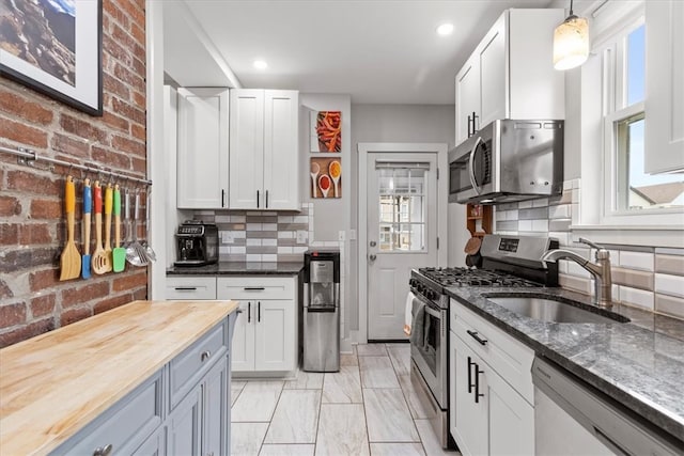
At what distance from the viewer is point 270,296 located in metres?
2.82

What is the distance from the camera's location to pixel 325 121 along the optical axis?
349 centimetres

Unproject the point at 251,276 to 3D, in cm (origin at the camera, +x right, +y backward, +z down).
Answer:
(-73, -281, 39)

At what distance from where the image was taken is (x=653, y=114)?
3.65 feet

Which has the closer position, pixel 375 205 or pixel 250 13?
pixel 250 13

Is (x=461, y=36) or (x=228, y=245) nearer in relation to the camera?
(x=461, y=36)

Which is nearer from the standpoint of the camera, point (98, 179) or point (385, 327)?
point (98, 179)

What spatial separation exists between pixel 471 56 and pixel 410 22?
0.49 m

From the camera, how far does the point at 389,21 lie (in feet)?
7.44

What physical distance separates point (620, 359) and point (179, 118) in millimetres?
3317

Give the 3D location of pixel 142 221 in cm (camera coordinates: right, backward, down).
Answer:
(-91, -160, -3)

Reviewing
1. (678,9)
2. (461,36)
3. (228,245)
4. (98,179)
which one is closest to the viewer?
(678,9)

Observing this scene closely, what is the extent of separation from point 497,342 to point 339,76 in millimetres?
2565

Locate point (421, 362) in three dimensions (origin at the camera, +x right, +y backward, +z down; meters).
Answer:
(0.55, -2.41, 0.93)

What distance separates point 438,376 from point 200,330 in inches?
58.4

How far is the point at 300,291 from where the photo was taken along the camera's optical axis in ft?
10.2

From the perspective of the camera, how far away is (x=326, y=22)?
229cm

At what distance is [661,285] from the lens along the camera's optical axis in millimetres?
1336

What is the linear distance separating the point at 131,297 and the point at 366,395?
5.89ft

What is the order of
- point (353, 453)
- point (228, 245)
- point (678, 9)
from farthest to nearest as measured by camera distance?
point (228, 245) > point (353, 453) > point (678, 9)

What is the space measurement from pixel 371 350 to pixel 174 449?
106 inches

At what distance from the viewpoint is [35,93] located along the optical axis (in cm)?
104

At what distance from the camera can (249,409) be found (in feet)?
7.93
